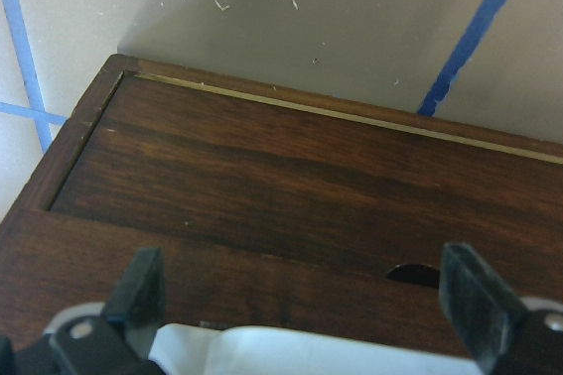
Vertically, in the tool's frame, how far is it from the tool tip's line to the white handle located at (271, 349)?
A) 1 inch down
B) 1 inch up
=> A) 1 inch down
